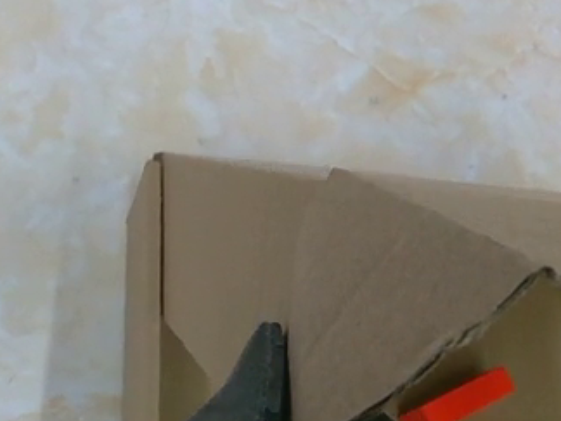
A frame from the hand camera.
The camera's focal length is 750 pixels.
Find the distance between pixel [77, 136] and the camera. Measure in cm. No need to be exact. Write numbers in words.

thirty-five centimetres

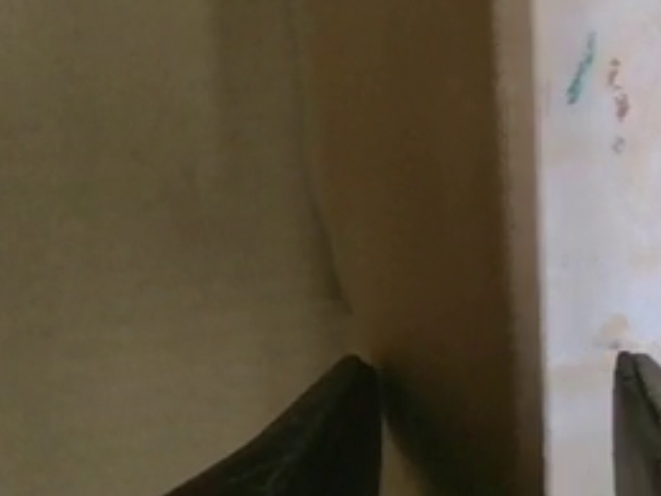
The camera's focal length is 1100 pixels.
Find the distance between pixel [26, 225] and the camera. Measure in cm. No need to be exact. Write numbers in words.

fifteen centimetres

